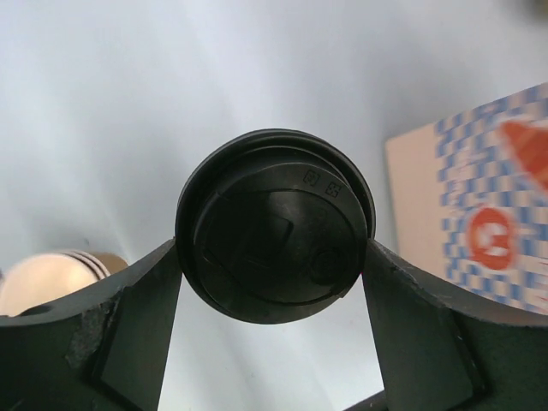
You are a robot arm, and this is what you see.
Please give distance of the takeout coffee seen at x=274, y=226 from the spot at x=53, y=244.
I'd say 38.0 cm.

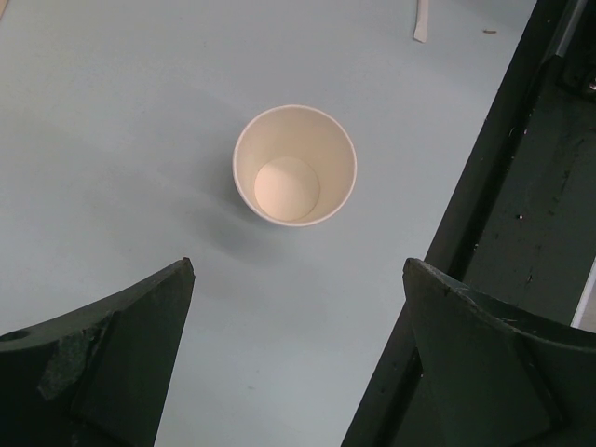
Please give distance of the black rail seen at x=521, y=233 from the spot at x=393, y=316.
I'd say 15.5 cm.

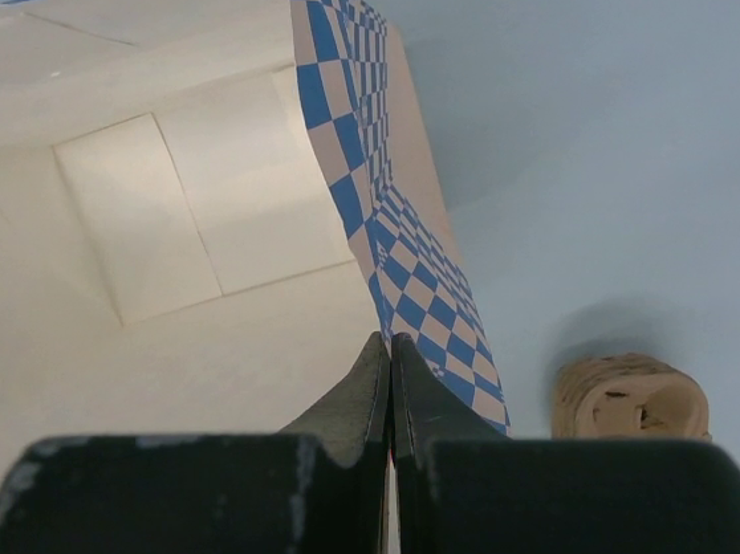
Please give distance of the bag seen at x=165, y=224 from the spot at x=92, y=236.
I'd say 5.7 cm.

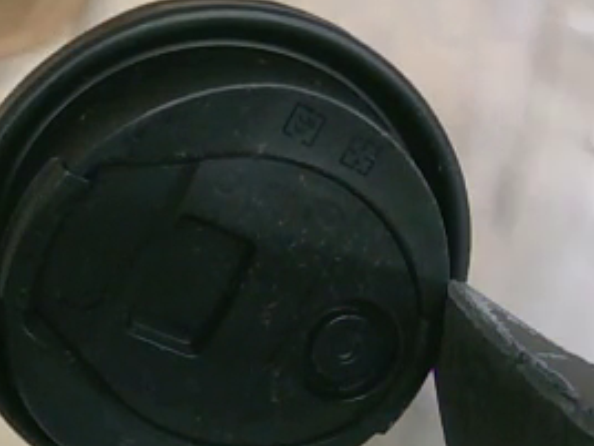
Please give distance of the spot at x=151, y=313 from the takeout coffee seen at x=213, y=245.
I'd say 1.4 cm.

